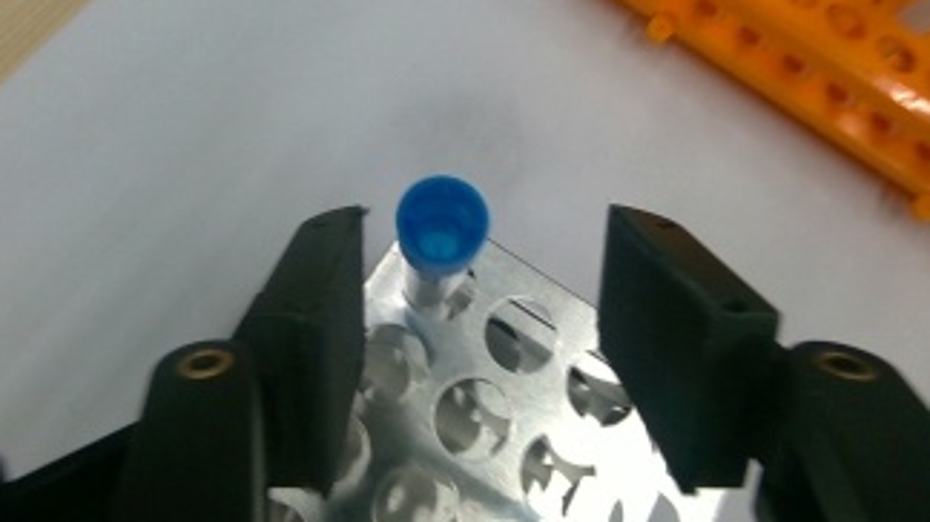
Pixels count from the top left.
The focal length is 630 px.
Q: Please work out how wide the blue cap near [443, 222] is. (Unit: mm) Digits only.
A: 16
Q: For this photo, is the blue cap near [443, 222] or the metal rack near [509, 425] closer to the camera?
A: blue cap
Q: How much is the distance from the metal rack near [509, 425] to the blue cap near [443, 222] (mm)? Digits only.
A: 63
